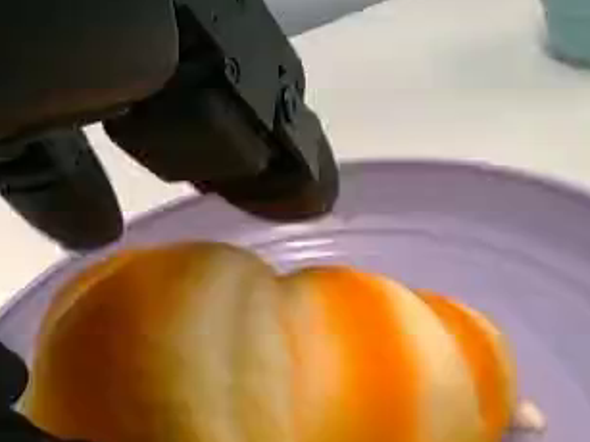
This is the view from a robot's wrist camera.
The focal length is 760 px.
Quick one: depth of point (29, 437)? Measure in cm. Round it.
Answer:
9cm
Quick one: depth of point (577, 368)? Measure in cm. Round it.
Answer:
19cm
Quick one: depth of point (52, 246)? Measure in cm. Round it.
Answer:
29cm
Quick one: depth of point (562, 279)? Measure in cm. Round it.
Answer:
20cm
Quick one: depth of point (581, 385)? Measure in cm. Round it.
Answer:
18cm
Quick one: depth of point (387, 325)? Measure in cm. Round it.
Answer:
14cm
